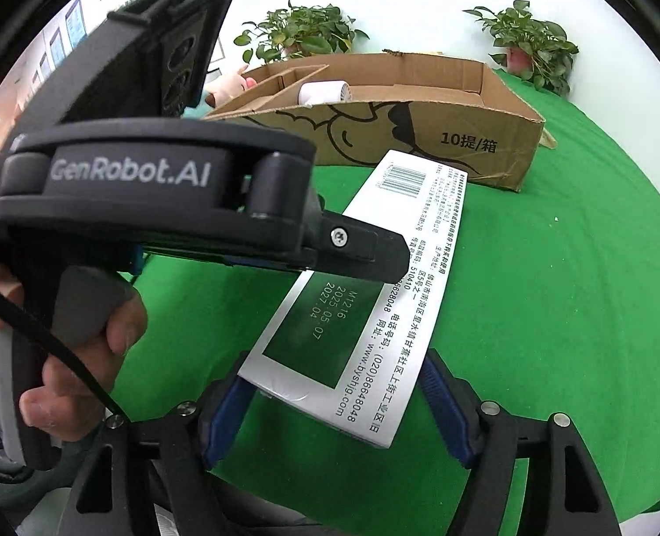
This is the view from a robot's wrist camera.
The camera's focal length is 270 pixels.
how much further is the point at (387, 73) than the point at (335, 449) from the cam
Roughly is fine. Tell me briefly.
30 cm farther.
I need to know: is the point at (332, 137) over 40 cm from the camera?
Nope.
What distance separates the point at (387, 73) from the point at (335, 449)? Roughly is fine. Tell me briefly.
Roughly 55 cm.
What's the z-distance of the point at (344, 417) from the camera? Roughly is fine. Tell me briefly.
Around 8 cm.
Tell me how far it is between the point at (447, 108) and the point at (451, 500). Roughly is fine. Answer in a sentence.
I'd say 23 cm.
